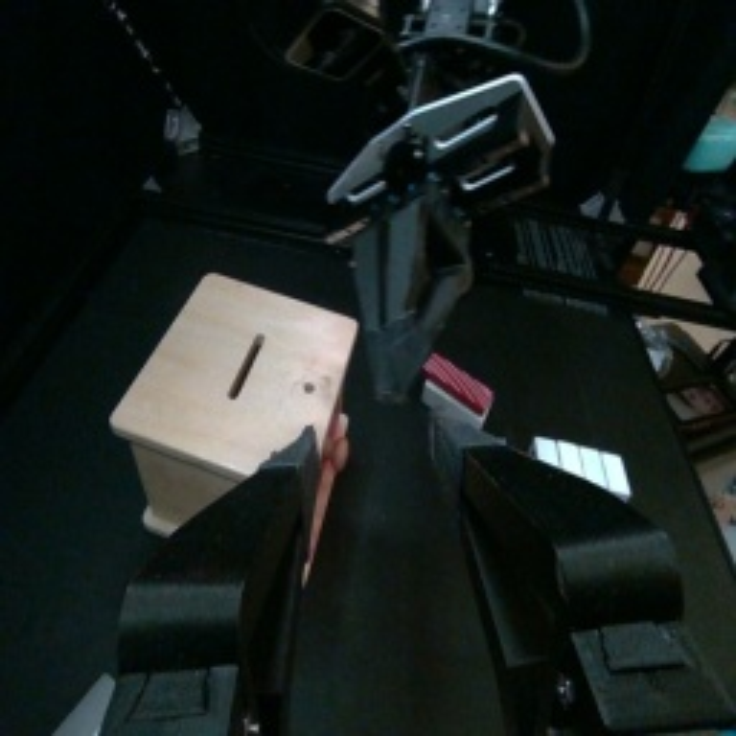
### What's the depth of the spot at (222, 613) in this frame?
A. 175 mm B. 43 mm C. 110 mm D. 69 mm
D

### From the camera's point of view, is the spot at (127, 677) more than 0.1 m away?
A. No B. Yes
A

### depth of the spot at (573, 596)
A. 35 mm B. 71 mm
B

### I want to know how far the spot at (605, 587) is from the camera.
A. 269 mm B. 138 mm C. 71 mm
C

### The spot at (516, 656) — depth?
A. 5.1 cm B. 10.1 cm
B

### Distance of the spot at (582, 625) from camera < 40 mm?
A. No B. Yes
A

